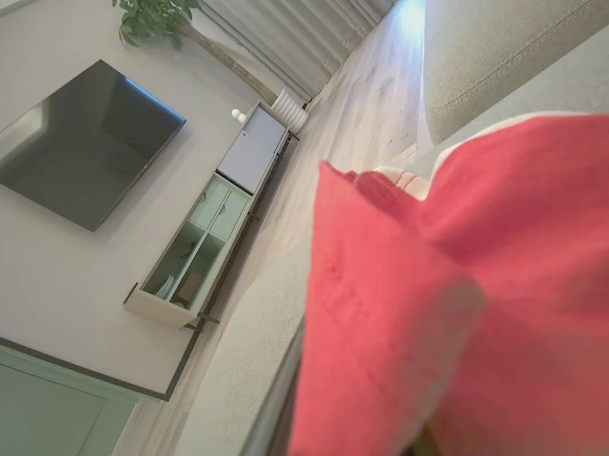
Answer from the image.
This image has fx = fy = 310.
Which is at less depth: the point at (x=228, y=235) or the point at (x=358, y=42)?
point at (x=228, y=235)
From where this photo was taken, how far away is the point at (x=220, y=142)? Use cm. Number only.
295
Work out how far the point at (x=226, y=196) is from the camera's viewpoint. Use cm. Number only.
235
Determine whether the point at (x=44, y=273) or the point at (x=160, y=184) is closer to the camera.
point at (x=44, y=273)
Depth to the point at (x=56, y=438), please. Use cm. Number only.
192
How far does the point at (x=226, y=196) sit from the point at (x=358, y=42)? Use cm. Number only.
224
